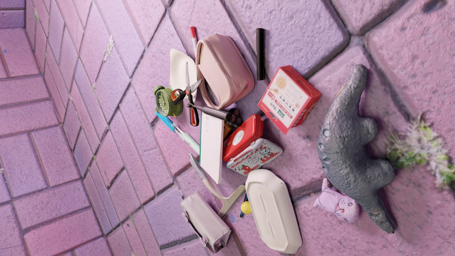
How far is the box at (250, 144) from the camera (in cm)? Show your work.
Edges: (227, 167), (268, 140)
Real span across the line of sight: about 14.4 cm
Span in pixels = sqrt((268 - 227)^2 + (167 - 140)^2) = 49 px
Focal length: about 330 px
Distance = focal length * real span / span in pixels = 330 * 14.4 / 49 = 97.0 cm
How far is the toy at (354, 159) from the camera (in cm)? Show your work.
Edges: (352, 73), (394, 231)
Real span across the line of sight: about 33.9 cm
Span in pixels = sqrt((394 - 352)^2 + (231 - 73)^2) = 163 px
Distance = focal length * real span / span in pixels = 330 * 33.9 / 163 = 68.6 cm
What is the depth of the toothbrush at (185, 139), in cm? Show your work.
Edges: (171, 124), (199, 151)
Real span across the line of sight: about 14.7 cm
Span in pixels = sqrt((199 - 171)^2 + (151 - 124)^2) = 39 px
Distance = focal length * real span / span in pixels = 330 * 14.7 / 39 = 124.4 cm
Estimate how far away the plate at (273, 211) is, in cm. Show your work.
Edges: (261, 168), (288, 253)
Real span across the line of sight: about 25.9 cm
Span in pixels = sqrt((288 - 261)^2 + (253 - 168)^2) = 89 px
Distance = focal length * real span / span in pixels = 330 * 25.9 / 89 = 96.0 cm
